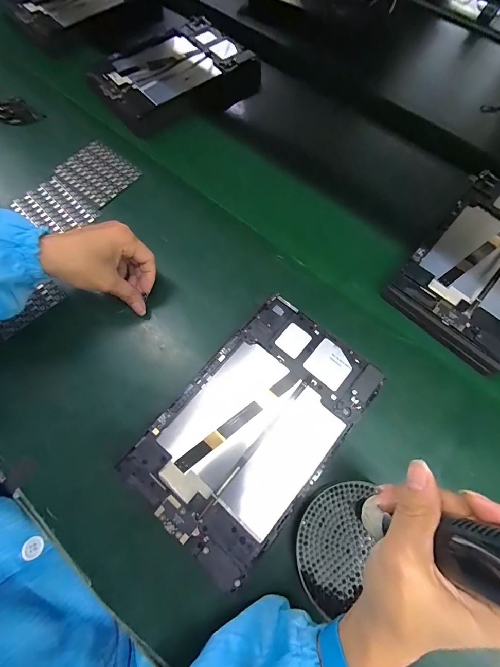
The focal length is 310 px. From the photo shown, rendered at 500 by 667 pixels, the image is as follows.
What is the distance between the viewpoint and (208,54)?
1.725 ft

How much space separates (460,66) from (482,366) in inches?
29.21

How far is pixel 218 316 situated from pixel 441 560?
0.948ft

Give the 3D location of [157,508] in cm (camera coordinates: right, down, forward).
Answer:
(-8.4, 15.8, 27.8)

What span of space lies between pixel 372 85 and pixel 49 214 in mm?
718

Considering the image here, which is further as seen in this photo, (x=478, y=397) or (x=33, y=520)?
(x=478, y=397)

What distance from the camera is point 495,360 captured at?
0.338 m

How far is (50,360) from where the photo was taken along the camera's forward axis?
35.8 centimetres

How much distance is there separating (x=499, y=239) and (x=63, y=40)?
83.2cm

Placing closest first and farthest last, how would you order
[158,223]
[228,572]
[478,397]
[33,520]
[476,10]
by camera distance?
[228,572] < [33,520] < [478,397] < [158,223] < [476,10]

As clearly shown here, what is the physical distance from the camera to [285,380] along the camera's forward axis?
1.039 ft

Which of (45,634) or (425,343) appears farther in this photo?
(425,343)

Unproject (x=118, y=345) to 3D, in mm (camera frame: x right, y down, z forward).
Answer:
(-155, 14, 361)

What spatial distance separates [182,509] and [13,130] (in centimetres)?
61.5

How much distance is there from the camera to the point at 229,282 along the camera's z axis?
0.384m

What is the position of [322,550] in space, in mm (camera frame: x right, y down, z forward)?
(67, 201, 284)

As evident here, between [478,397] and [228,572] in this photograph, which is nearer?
[228,572]

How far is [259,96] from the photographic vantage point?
0.539 meters

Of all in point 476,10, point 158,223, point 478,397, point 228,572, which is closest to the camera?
point 228,572

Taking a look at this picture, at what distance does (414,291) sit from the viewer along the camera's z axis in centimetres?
36.3

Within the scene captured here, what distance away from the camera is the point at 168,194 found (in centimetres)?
43.4

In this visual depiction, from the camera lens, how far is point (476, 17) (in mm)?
645

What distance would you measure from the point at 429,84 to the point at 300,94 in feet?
1.188
